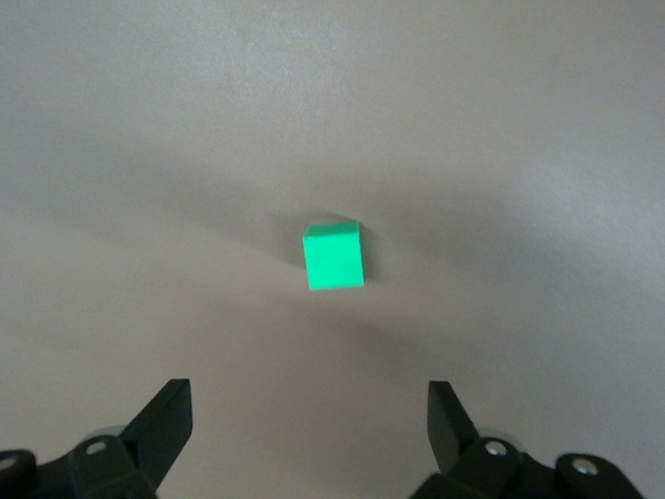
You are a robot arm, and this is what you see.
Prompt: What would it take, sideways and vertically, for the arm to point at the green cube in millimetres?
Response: 9 millimeters to the right and 52 millimeters up, then it's aligned.

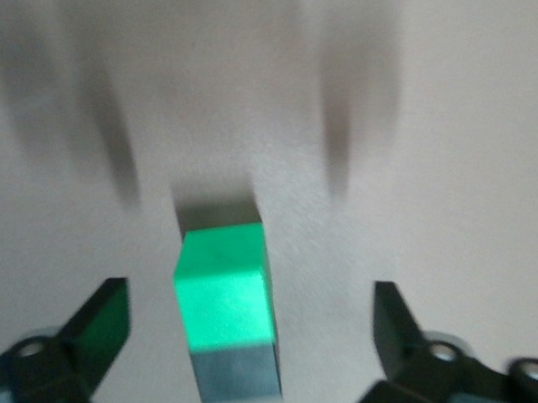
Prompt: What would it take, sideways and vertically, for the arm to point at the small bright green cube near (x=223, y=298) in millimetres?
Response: 11 millimeters to the left and 5 millimeters up, then it's aligned.

